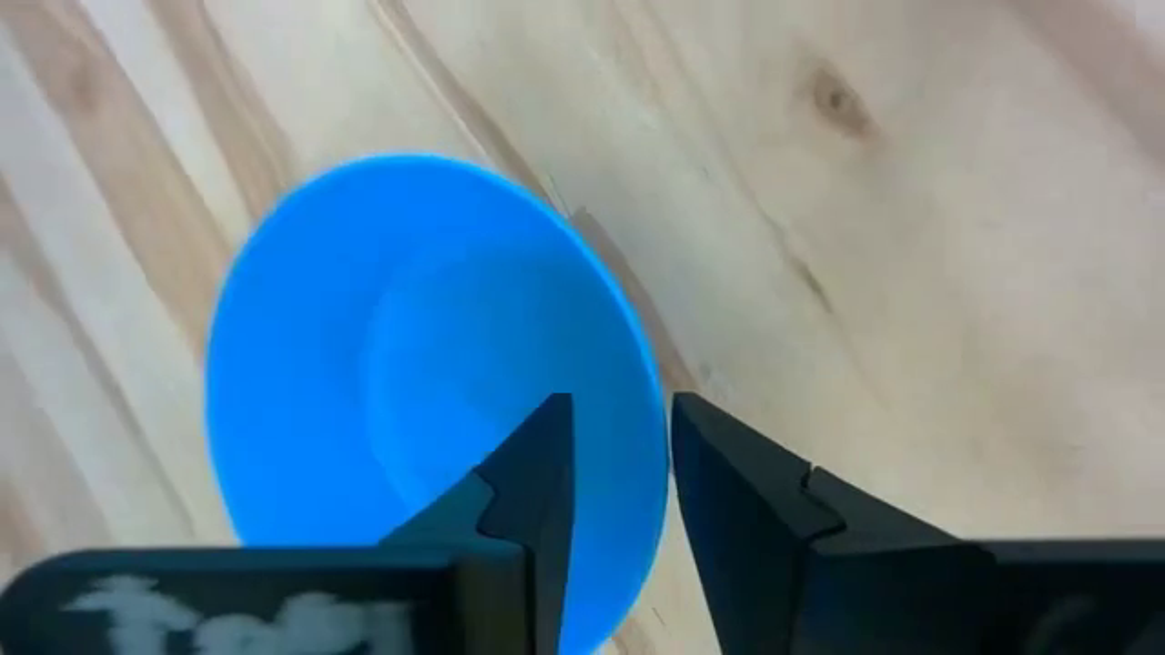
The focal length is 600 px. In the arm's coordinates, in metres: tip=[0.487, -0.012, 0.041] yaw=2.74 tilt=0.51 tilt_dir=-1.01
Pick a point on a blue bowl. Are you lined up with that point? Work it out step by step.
Blue bowl: at (423, 302)
Going straight down, the gripper lands at: (694, 385)
Offset right in the picture ~ -0.075 m
Offset up in the picture ~ 0.019 m
Picture right, in the arm's axes = (cos(yaw), sin(yaw)) = (cos(2.74), sin(2.74)) = (-0.920, 0.391)
Picture up, in the arm's axes = (-sin(yaw), cos(yaw)) = (-0.391, -0.920)
Move = offset right * picture right + offset up * picture up = -0.075 * (-0.920, 0.391) + 0.019 * (-0.391, -0.920) = (0.062, -0.047) m
Target = tip + move = (0.487, -0.012) + (0.062, -0.047) = (0.549, -0.059) m
Length of the move = sqrt(0.062**2 + (-0.047)**2) = 0.078 m
Lined up (within 0.02 m)? 0.078 >= 0.02, so no
